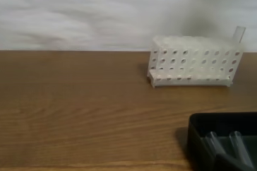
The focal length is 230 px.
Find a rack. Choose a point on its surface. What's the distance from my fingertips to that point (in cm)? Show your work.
Where the fingertips would meet: at (98, 167), depth ≈ 9.6 cm
Rack: at (195, 63), depth ≈ 46.8 cm
Forward = object depth − fingertip depth = 46.8 − 9.6 = 37.2 cm
Right of the fingertips ≈ 19.9 cm
Down from the fingertips ≈ -7.5 cm
Total distance = √(forward² + right² + down²) = √(37.2² + 19.9² + (-7.5)²) = 42.8 cm
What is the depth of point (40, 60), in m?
0.573
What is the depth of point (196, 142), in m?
0.306
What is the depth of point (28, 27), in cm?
59.1
